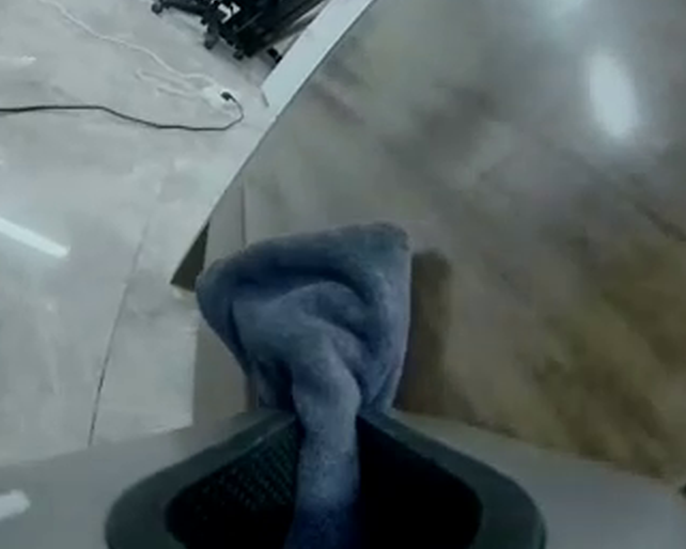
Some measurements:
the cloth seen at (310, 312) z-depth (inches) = 4.4
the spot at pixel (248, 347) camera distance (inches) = 4.5
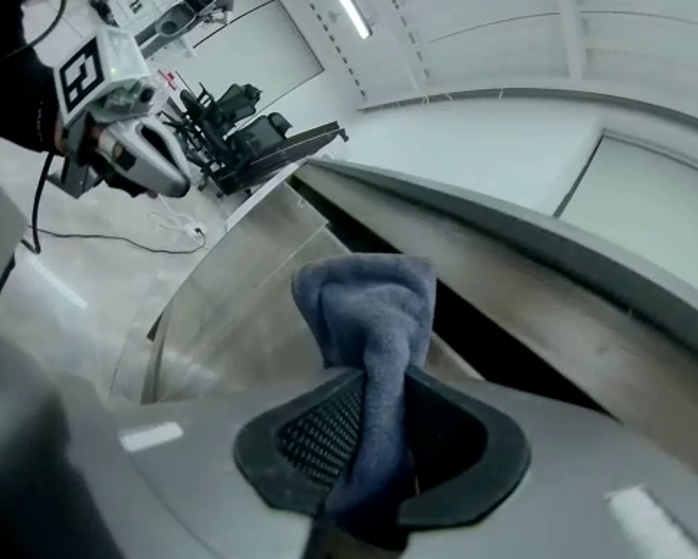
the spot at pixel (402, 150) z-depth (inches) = 59.7
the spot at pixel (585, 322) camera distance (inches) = 2.5
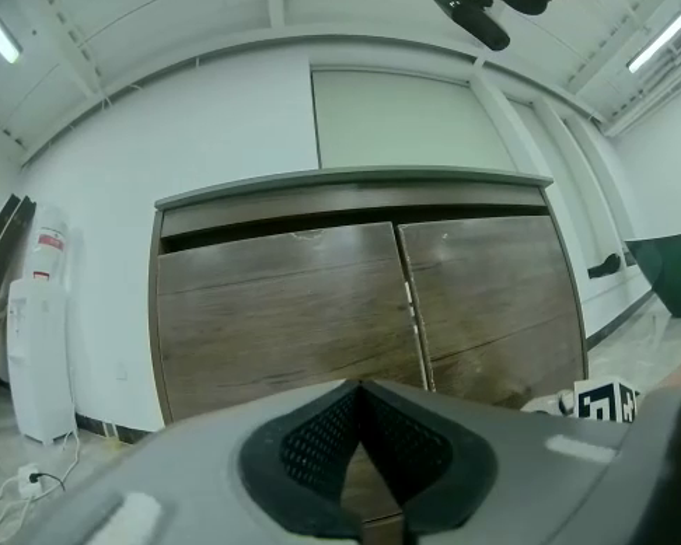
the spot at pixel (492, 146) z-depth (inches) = 49.8
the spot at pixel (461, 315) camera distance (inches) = 10.6
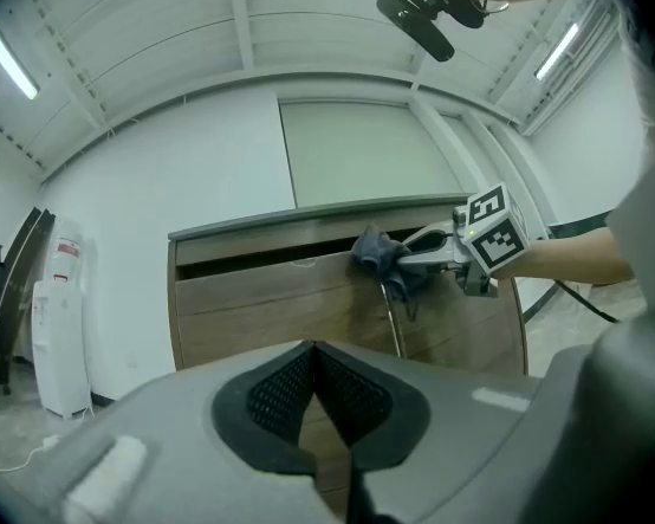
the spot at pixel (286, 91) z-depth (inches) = 49.0
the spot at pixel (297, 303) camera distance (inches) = 10.8
